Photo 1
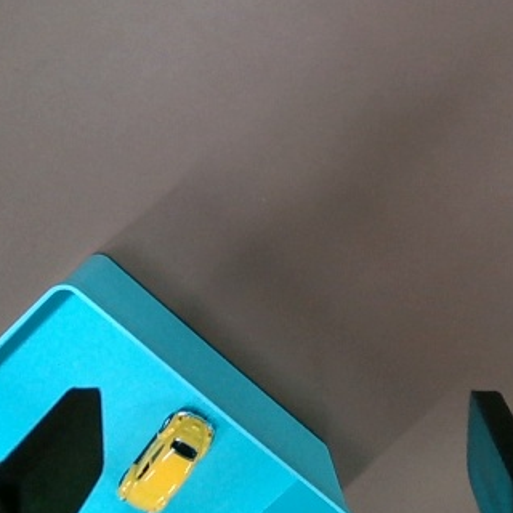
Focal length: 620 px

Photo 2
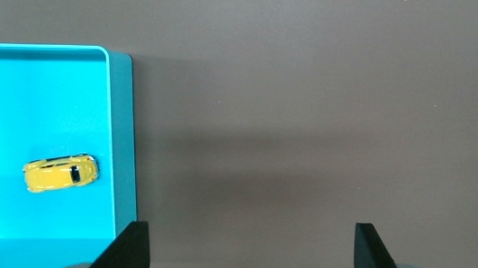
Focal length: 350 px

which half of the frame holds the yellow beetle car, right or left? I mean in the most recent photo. left
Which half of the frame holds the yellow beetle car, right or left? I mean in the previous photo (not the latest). left
